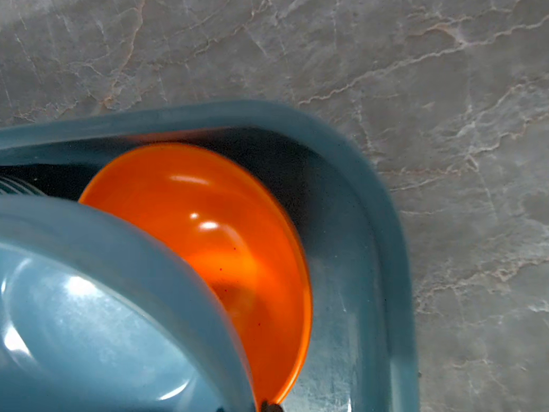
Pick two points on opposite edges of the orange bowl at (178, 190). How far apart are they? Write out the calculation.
Physical size ≈ 9.6 cm
Edge pixels: (133, 149), (307, 348)
Size in pixels = √((307 - 133)² + (348 - 149)²) = 264 px
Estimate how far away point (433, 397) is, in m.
0.168
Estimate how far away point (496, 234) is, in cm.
14.9
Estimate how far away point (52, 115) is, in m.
0.230
